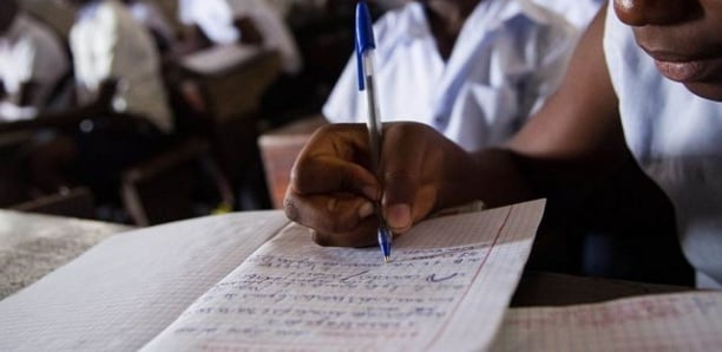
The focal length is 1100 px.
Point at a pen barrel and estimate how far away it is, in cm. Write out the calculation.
Location: (373, 112)
Opposite edges: (368, 50), (379, 180)
Size in pixels = √((379 - 368)² + (180 - 50)²) = 130 px
Actual size ≈ 8.0 cm
Distance from the camera = focal length · actual size / size in pixels = 1100 · 8.0 / 130 = 67.7 cm
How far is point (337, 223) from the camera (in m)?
0.662
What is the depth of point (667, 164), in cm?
74.7
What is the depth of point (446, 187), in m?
0.737
